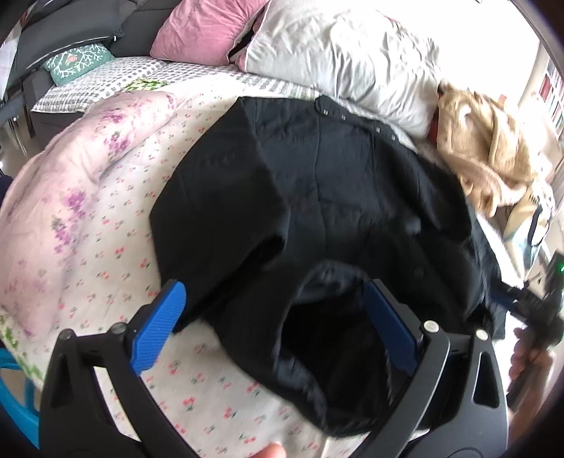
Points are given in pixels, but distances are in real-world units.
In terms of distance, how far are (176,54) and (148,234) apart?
776 millimetres

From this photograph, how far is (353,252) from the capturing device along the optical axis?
0.306 meters

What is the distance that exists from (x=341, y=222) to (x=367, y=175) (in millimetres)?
149

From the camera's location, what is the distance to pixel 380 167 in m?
0.432

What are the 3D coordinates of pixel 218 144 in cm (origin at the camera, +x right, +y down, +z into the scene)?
(-8.6, -12.2, 32.5)

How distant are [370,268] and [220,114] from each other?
0.408 meters

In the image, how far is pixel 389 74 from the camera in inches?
20.66

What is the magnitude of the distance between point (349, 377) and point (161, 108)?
0.498 meters

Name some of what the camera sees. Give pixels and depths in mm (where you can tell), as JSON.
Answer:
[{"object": "large black quilted jacket", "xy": [335, 197], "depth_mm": 360}, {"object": "cherry-print bed sheet", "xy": [106, 268], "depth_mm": 219}, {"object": "floral pink quilt", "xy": [71, 176]}]

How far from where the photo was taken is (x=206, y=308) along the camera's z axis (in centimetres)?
19.4

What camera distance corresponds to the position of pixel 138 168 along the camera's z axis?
1.075 ft

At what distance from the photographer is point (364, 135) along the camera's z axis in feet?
1.479

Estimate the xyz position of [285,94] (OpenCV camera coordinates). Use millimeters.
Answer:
(39, -371, 561)

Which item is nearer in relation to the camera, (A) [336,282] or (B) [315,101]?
(A) [336,282]

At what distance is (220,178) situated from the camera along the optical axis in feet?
0.949

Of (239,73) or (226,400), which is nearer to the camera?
(226,400)

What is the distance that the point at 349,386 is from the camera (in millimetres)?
110
